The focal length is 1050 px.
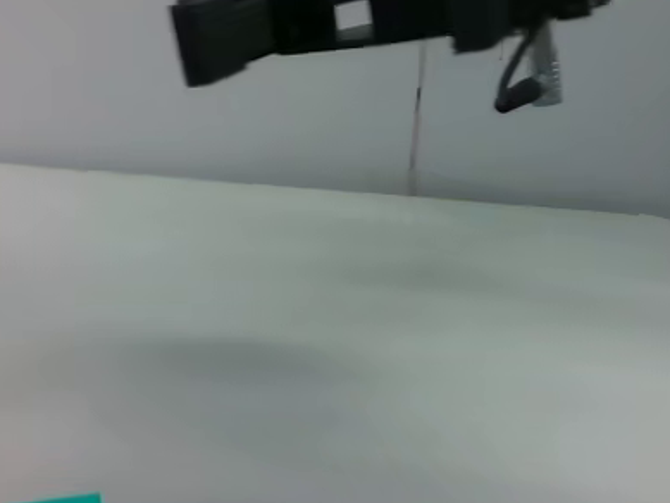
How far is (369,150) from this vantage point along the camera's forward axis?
816 millimetres

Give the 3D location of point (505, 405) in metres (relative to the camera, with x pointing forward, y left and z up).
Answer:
(0.468, -0.075, -0.068)

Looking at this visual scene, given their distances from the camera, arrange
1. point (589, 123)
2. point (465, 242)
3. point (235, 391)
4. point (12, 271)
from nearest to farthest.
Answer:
point (235, 391) < point (12, 271) < point (465, 242) < point (589, 123)

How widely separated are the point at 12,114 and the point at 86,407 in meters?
0.444

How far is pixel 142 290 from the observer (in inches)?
22.72

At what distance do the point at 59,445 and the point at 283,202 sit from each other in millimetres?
378

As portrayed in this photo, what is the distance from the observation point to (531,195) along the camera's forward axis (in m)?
0.809

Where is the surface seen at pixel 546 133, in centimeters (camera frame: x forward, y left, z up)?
(79.4, -15.8, 8.8)

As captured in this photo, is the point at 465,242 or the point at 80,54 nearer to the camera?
the point at 465,242

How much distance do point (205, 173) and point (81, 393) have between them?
1.296 ft

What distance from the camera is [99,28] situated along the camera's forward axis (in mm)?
798

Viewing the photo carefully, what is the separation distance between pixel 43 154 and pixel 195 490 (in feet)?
1.666

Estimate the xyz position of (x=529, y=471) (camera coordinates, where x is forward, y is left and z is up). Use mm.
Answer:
(415, -76, -86)

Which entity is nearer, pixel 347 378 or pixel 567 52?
pixel 347 378

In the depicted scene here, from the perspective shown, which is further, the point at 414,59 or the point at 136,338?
the point at 414,59

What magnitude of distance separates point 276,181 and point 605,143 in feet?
0.822

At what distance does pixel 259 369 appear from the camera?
48.8cm

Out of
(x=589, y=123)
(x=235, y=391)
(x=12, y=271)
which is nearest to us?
(x=235, y=391)

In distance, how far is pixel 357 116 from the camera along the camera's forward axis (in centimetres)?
80.9

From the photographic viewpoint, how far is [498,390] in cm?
48.3

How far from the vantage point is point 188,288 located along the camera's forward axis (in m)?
0.584

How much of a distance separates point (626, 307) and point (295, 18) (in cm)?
38.1

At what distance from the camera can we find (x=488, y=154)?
0.804 meters
